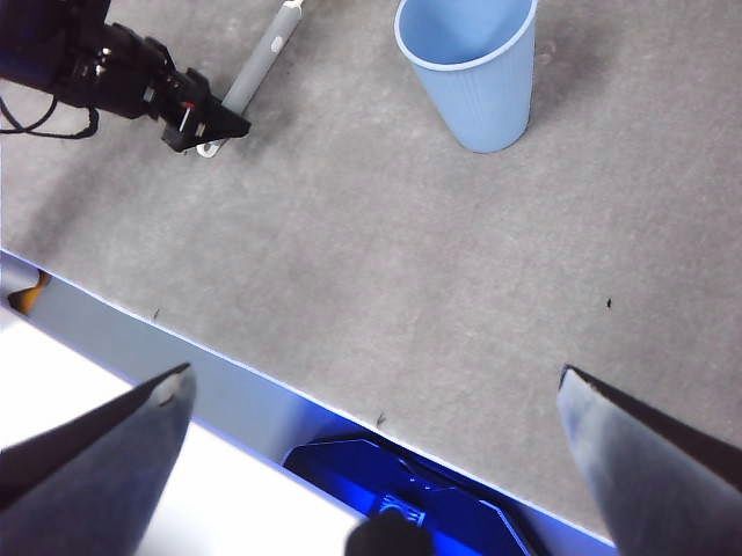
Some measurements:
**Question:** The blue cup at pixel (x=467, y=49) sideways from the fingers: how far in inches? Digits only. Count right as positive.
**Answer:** +2.4

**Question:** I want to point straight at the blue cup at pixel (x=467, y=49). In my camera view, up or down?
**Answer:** up

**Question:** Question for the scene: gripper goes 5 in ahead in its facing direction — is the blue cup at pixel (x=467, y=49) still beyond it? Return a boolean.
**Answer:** true

